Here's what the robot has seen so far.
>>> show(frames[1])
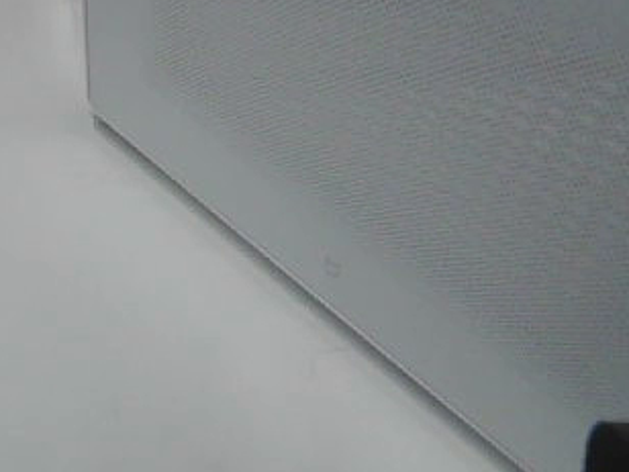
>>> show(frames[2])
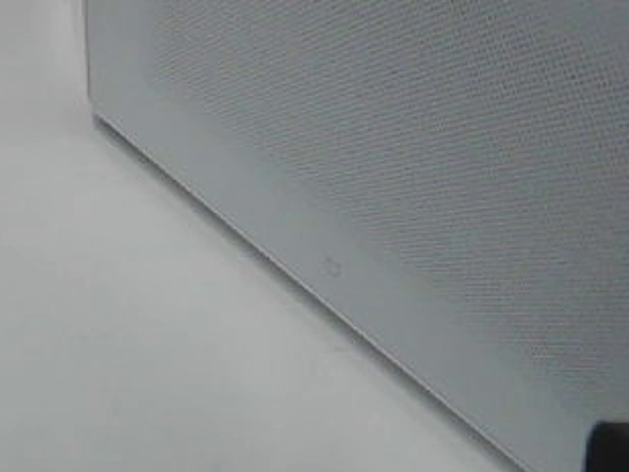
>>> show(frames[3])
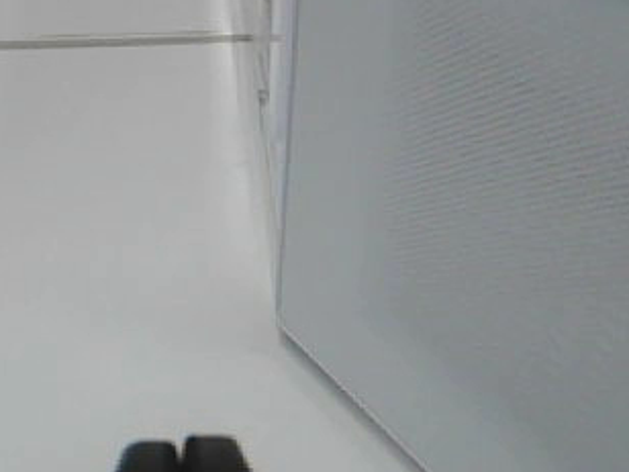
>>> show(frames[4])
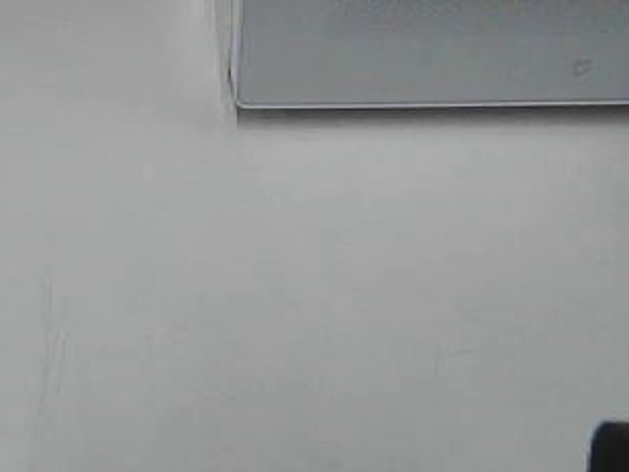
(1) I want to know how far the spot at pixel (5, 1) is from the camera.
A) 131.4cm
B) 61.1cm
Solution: B
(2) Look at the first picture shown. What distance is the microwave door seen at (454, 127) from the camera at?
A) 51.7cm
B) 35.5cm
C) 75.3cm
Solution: B
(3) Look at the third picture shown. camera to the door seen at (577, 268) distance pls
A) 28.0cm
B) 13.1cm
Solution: A
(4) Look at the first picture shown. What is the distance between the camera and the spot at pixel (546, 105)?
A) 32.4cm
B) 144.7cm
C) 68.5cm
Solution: A
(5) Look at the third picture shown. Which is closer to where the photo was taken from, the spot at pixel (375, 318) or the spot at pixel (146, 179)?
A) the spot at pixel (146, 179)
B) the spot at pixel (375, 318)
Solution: B
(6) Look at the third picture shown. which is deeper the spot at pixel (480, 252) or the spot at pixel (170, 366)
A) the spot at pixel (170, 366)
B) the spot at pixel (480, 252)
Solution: A
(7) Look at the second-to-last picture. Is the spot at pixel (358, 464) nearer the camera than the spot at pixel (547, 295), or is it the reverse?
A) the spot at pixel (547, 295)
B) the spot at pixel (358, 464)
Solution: A
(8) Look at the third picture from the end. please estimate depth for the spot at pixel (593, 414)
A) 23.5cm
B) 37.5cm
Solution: B
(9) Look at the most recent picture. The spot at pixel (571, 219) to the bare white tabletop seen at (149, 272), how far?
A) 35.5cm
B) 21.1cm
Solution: B
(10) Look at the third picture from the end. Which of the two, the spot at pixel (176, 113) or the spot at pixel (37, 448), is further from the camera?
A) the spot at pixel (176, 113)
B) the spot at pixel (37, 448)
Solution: A
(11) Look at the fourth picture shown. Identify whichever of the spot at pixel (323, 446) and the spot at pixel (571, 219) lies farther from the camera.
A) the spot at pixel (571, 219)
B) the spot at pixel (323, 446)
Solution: A
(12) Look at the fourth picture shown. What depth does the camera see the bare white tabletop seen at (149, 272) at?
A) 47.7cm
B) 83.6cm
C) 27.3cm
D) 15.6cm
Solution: A
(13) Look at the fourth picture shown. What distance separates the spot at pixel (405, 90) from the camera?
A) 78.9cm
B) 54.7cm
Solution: B
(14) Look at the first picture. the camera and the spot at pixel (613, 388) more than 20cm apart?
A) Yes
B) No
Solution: A
